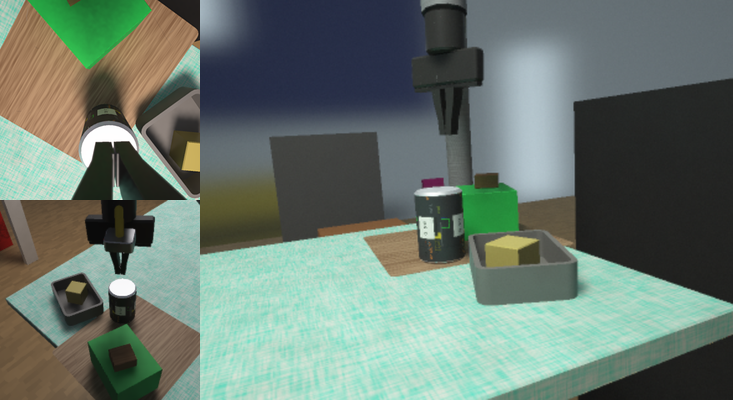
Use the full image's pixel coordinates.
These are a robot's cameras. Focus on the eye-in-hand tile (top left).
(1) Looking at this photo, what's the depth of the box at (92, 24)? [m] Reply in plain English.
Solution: Around 0.190 m.
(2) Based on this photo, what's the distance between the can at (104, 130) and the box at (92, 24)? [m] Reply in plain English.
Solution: About 0.125 m.
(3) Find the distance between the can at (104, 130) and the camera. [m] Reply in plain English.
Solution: Around 0.188 m.
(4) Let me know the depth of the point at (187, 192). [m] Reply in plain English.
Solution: Close to 0.281 m.
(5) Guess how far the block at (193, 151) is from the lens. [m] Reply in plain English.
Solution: 0.256 m, roughly.
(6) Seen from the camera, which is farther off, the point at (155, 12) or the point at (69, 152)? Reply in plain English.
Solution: The point at (69, 152) is more distant.
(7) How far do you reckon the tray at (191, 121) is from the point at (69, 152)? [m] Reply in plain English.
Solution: They're about 0.235 m apart.
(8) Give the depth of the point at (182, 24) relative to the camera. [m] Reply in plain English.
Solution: 0.273 m from the camera.
